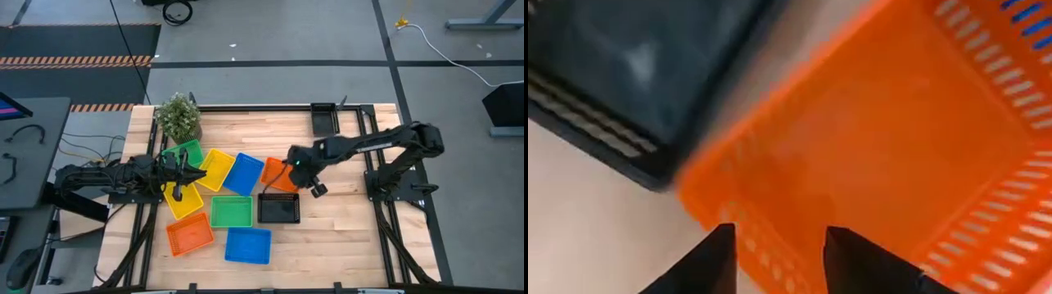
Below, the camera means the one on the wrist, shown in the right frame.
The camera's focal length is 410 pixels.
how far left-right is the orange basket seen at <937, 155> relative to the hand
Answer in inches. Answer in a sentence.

The off-center distance of the orange basket seen at <937, 155> from the gripper centerline is 3in to the right.

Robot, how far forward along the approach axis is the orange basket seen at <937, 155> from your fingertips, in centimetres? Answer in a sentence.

The forward distance from the fingertips along the gripper's pointing direction to the orange basket seen at <937, 155> is 9cm.

